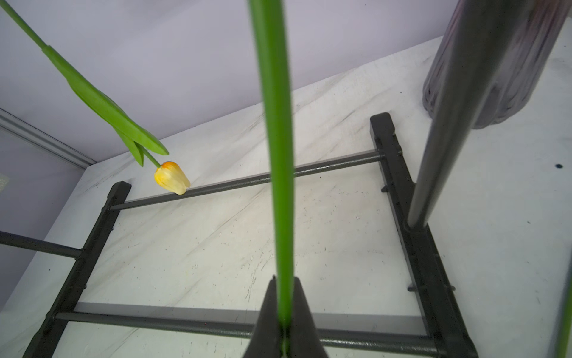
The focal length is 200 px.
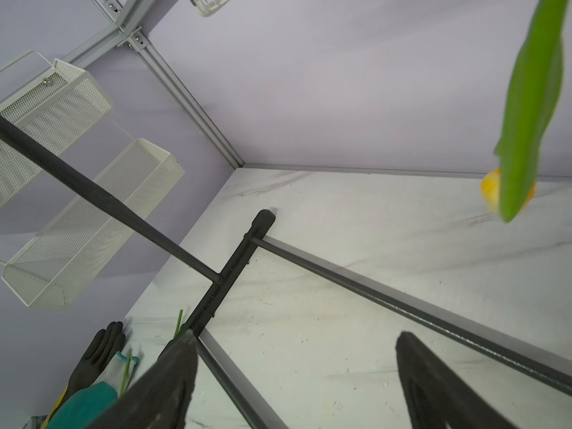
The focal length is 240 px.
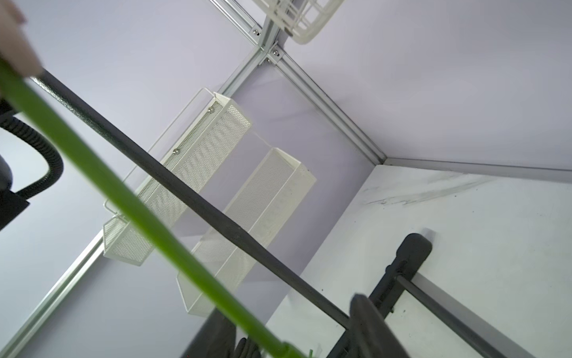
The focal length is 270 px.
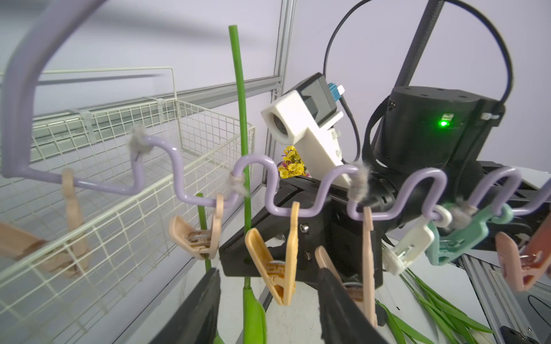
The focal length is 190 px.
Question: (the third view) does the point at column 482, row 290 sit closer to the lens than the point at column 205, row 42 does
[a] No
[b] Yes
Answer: b

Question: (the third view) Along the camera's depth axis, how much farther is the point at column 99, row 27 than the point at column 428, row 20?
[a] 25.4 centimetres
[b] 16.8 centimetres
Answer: a

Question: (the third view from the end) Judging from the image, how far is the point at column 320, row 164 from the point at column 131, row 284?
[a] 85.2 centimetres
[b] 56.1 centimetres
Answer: b

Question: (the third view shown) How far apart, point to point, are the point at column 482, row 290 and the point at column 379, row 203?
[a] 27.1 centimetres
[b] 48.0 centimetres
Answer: a

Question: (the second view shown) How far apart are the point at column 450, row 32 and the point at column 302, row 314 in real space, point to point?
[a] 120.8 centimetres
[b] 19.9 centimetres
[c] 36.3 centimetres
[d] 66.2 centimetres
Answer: c

